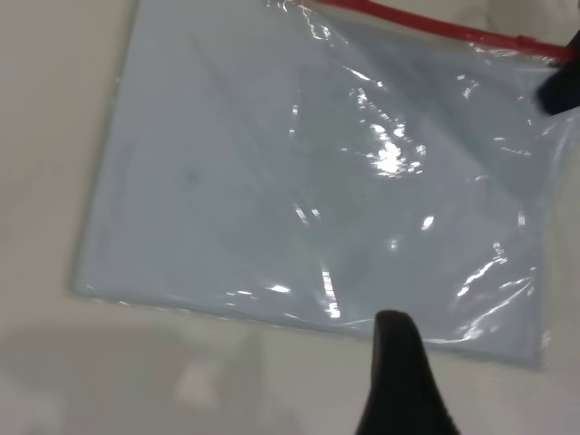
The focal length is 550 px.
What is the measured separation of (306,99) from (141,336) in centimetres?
18.2

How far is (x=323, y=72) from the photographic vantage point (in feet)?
1.224

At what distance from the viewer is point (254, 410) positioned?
90 millimetres

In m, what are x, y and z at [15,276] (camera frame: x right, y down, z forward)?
(-0.155, 0.029, 0.311)

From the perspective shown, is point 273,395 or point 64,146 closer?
point 273,395

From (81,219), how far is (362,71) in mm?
205

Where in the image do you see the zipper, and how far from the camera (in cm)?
(425, 24), 39.9 cm

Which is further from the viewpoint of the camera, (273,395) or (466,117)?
(466,117)

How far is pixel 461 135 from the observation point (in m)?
0.384

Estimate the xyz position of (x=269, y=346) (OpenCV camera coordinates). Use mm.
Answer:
(-5, 24, 110)

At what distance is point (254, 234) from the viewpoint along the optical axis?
0.347m

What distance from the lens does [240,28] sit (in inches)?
14.52

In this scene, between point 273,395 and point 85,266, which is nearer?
point 273,395

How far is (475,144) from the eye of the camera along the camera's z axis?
38.6cm

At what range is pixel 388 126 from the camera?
1.231 ft

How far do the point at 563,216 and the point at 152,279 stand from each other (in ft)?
0.941

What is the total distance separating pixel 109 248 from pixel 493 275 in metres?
0.248

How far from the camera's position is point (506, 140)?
392mm
